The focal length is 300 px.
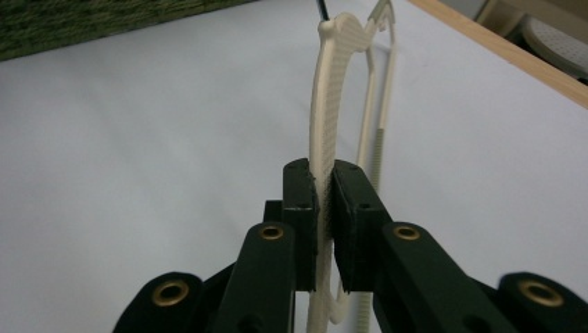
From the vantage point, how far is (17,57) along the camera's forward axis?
23.7 centimetres

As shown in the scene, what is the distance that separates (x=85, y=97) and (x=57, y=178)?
72 millimetres

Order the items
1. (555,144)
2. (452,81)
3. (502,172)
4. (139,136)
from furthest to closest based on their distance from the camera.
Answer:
1. (452,81)
2. (555,144)
3. (502,172)
4. (139,136)

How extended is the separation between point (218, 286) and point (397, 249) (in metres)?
0.040

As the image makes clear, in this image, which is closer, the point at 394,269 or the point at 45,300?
the point at 394,269

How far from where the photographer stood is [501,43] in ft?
1.279

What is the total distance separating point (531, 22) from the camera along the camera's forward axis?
1.486 meters

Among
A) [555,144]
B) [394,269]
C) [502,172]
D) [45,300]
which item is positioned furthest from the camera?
[555,144]

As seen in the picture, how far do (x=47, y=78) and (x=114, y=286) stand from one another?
17.9 cm

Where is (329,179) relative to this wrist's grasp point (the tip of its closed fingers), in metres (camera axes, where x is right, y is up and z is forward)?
(0.003, 0.004, -0.013)

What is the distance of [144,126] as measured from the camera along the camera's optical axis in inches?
8.45

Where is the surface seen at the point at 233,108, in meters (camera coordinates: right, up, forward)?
(-0.046, 0.046, 0.236)

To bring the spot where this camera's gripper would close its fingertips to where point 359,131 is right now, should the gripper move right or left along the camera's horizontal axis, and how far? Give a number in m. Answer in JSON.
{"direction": "right", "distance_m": 0.044}

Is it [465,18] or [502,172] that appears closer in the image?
[502,172]

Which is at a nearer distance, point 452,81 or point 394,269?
point 394,269

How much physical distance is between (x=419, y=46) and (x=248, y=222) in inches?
10.67

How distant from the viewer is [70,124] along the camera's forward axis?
20.8 cm

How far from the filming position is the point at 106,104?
0.222m

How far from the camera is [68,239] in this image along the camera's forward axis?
0.163 metres

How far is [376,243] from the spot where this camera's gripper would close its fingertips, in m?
0.041

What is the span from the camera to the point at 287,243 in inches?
2.65

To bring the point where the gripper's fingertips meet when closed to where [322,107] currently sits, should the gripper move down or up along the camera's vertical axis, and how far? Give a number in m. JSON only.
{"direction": "up", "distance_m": 0.026}

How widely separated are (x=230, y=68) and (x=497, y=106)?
0.248 meters

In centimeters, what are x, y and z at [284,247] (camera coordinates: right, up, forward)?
(-0.2, -1.8, 6.6)

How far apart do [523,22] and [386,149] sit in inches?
72.68

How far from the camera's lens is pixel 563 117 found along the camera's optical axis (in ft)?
0.925

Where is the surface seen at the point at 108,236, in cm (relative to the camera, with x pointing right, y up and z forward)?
(-10.3, -3.9, 16.7)
